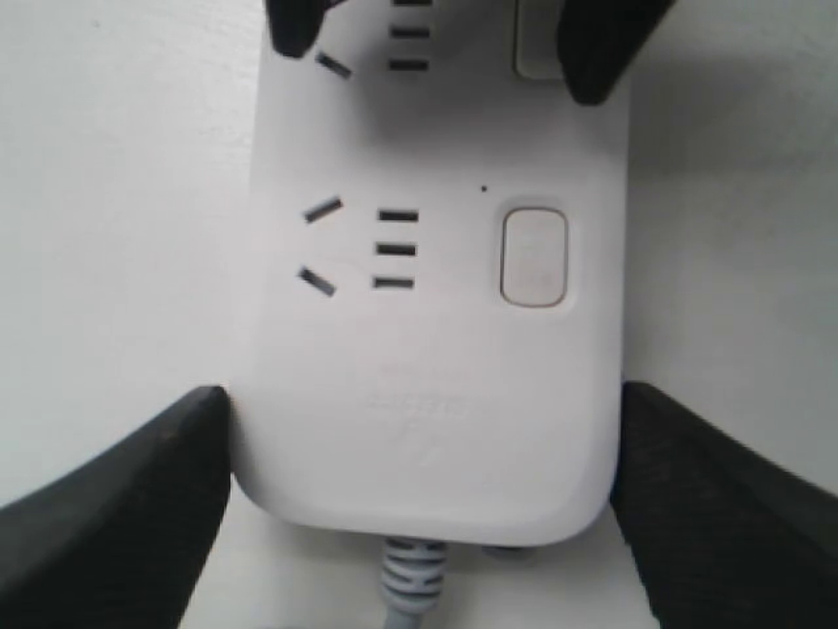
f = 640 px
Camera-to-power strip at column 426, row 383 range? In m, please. 0.111
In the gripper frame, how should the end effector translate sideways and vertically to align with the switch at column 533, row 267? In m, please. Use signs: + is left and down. -0.019, -0.035
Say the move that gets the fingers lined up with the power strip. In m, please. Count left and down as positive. +0.000, -0.017
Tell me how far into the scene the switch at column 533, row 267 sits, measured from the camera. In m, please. 0.113
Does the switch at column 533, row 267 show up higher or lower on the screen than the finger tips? higher
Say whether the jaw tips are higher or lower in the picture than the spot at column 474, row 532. higher
